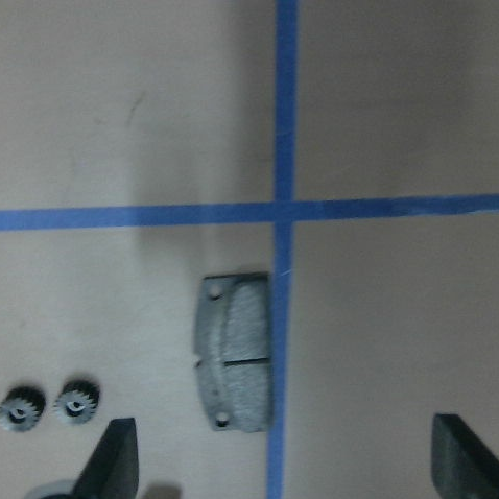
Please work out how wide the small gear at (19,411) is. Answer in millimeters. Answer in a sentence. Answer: The small gear at (19,411) has a width of 21 millimeters.
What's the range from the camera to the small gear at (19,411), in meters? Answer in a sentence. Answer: The small gear at (19,411) sits 0.26 meters from the camera.
